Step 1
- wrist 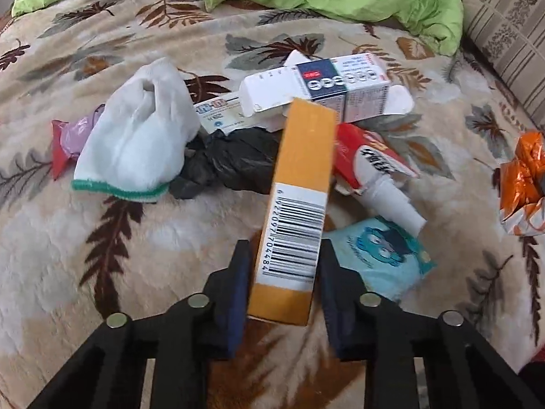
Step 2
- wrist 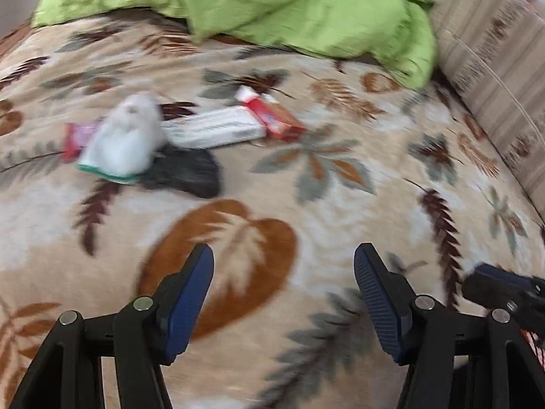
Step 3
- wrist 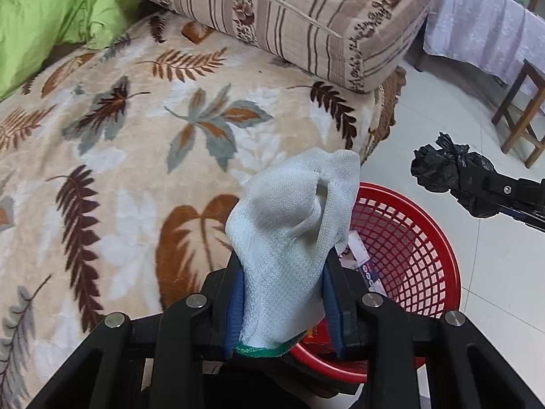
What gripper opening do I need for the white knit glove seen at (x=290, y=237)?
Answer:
3.9 cm
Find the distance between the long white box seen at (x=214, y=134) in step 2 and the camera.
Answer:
29.3 cm
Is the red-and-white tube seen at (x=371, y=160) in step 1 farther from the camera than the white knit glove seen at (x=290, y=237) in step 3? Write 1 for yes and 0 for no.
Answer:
1
